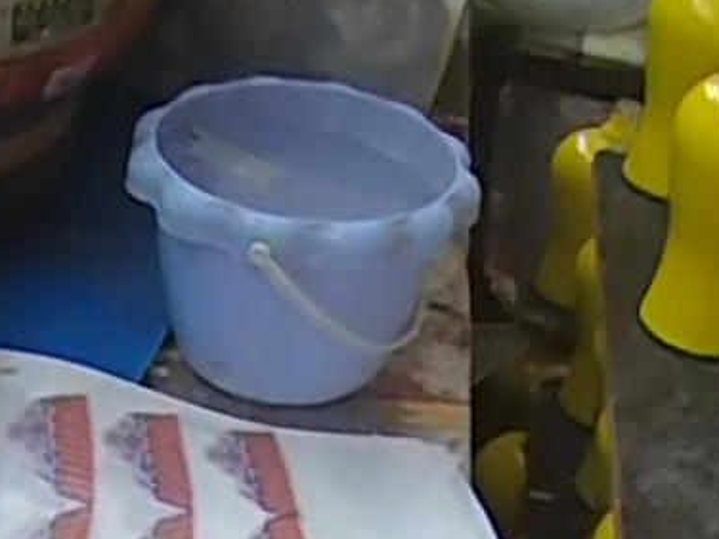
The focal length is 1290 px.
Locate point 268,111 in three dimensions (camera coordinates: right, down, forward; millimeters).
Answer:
(-46, -80, 651)

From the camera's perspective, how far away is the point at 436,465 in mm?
587

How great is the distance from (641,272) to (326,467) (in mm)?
501

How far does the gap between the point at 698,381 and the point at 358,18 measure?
0.32m

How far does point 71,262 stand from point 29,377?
12.6cm

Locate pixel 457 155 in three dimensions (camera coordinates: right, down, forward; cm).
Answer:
(4.7, -5.4, 61.5)

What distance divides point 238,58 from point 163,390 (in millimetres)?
284

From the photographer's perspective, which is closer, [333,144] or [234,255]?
[234,255]

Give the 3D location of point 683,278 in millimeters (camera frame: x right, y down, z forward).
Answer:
(225, 6, 915)

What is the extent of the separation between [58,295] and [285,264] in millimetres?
163

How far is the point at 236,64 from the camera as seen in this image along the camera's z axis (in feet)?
2.64

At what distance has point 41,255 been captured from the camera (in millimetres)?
669

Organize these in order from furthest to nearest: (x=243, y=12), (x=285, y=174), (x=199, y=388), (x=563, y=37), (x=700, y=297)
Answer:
(x=563, y=37) > (x=700, y=297) > (x=243, y=12) > (x=285, y=174) > (x=199, y=388)

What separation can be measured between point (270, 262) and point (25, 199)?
0.20 meters

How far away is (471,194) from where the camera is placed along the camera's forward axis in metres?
0.58

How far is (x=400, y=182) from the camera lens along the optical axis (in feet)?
2.18

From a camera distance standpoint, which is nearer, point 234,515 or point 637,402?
point 234,515

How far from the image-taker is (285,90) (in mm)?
642

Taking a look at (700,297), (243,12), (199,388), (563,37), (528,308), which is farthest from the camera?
(563,37)

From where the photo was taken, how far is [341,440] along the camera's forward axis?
0.59 meters

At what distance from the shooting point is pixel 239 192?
65.2 cm

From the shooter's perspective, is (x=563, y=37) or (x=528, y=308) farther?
(x=563, y=37)

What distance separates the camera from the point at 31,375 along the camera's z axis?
568 millimetres
